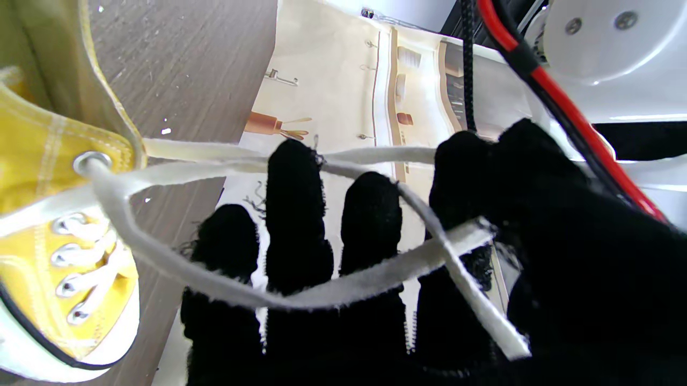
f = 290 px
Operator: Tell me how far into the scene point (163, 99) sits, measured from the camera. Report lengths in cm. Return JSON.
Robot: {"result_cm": 27.4}
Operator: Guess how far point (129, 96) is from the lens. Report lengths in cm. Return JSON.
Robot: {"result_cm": 22.8}
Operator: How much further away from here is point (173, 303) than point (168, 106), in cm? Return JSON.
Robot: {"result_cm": 10.1}
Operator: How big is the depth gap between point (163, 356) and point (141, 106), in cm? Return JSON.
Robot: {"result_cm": 12.6}
